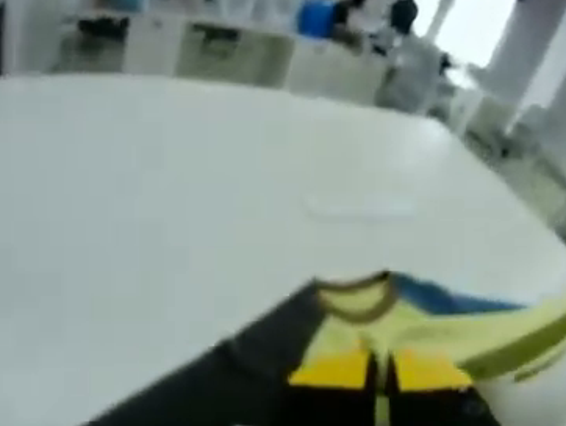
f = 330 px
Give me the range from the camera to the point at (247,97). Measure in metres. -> around 0.913 m
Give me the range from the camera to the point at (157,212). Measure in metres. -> around 0.484 m
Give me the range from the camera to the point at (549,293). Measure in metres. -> around 0.504 m
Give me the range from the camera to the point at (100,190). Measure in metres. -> around 0.489 m
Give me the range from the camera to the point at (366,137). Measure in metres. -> around 0.888 m
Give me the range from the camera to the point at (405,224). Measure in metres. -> around 0.597 m
